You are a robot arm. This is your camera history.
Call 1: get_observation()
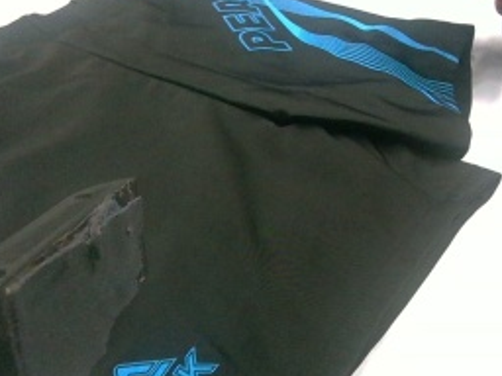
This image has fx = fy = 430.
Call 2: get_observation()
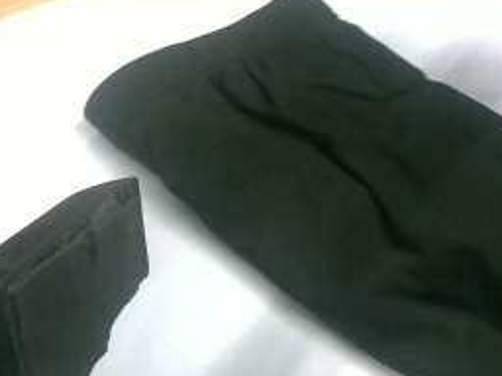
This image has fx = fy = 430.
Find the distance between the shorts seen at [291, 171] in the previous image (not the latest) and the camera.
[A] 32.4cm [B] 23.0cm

[B]

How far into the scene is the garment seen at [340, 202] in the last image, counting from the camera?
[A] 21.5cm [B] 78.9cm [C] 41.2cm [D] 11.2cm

[A]

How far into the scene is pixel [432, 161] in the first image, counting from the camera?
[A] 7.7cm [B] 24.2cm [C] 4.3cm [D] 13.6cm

[B]

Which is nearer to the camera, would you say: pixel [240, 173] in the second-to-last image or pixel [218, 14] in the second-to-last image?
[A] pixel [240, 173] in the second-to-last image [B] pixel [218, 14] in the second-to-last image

[A]

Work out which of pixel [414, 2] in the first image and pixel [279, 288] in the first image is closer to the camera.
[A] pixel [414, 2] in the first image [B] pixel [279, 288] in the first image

[B]

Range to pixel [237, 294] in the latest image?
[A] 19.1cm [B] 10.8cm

[A]

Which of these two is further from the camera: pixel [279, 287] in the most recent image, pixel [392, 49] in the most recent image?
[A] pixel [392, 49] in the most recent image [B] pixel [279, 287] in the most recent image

[A]

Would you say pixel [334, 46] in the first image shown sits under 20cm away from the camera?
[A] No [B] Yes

[A]

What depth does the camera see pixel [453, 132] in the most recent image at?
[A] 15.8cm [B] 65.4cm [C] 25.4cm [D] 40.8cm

[C]

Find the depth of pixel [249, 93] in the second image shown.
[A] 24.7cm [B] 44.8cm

[A]

